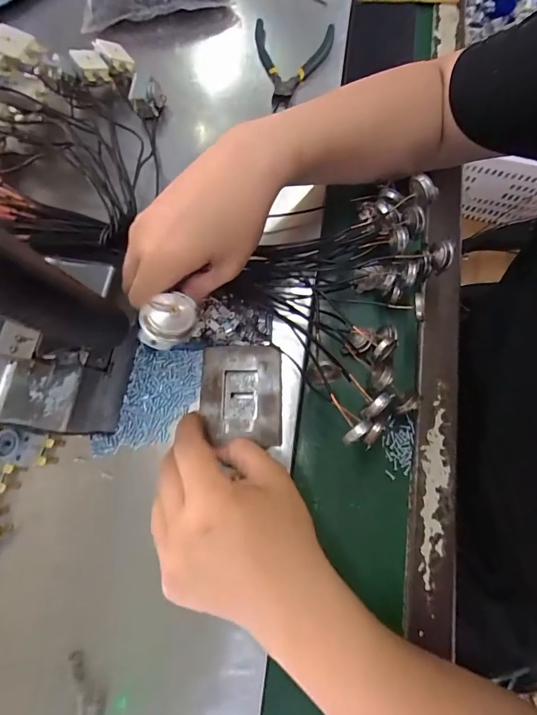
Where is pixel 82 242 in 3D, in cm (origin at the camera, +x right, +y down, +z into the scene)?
(-16.2, -10.3, 35.2)

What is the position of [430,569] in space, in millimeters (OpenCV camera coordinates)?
(131, 167, 335)

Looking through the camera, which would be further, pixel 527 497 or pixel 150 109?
pixel 150 109

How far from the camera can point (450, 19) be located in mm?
433

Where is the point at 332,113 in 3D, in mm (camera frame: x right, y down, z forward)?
(50, -192, 288)

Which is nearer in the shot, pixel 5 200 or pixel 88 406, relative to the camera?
pixel 88 406

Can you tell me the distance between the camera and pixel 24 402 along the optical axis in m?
0.290

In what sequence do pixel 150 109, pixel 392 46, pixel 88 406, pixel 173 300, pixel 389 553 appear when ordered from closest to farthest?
pixel 173 300, pixel 88 406, pixel 389 553, pixel 150 109, pixel 392 46

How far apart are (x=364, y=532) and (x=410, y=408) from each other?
0.365ft

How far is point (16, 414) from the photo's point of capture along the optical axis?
289 millimetres

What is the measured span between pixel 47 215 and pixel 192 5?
0.310 meters

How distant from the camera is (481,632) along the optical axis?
1.322 feet

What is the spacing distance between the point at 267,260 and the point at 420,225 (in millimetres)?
136

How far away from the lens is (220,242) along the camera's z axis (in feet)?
0.831

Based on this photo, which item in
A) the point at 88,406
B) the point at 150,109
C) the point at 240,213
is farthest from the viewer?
the point at 150,109

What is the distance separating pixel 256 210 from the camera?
10.08 inches

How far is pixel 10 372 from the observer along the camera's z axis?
292 millimetres

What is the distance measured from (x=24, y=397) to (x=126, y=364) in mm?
85

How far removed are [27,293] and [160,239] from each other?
84 millimetres

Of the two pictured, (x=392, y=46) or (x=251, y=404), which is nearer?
(x=251, y=404)

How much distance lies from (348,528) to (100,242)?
0.323 meters

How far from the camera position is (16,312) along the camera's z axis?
0.193m

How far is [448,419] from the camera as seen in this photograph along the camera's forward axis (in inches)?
13.85
